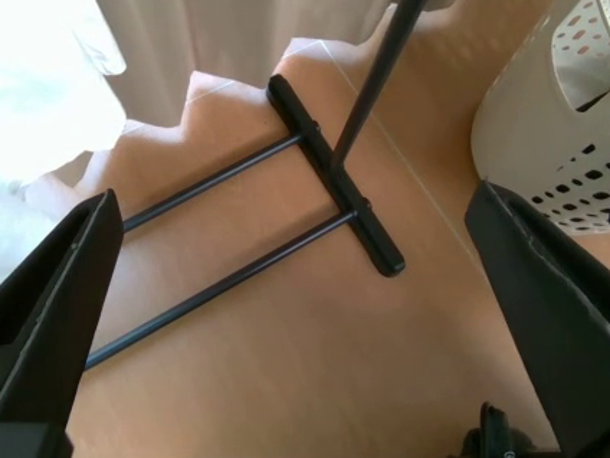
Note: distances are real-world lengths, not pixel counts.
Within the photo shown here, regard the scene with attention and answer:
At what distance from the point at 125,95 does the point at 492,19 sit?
73.3 cm

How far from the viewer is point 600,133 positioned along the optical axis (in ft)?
1.746

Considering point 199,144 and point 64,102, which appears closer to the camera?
point 64,102

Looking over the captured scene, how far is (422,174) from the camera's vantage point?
829 millimetres

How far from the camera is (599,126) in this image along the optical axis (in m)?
0.529

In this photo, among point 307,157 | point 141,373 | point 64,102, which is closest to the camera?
point 64,102

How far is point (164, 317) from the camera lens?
69.1 cm

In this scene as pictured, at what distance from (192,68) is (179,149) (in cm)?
13.7

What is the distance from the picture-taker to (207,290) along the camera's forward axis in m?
0.711

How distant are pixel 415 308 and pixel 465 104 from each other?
396 millimetres

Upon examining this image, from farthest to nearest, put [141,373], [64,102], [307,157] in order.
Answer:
[307,157], [141,373], [64,102]

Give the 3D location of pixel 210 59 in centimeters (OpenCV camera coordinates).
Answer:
(-15.8, -28.3, 76.2)

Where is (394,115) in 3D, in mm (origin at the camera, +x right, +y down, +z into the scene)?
(160, -205, 857)

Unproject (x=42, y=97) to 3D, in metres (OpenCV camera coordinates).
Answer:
(-0.215, -0.108, 0.359)

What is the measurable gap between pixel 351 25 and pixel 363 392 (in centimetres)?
60.9

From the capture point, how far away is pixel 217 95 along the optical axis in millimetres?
829

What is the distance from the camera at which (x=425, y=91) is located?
880mm

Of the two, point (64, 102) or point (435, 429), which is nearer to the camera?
point (64, 102)

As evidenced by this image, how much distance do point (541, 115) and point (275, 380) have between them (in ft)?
1.685

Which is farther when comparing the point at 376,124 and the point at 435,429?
the point at 376,124

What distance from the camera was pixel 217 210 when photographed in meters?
0.766

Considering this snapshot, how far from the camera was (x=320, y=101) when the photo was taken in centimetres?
84.7

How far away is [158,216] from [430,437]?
1.762 feet
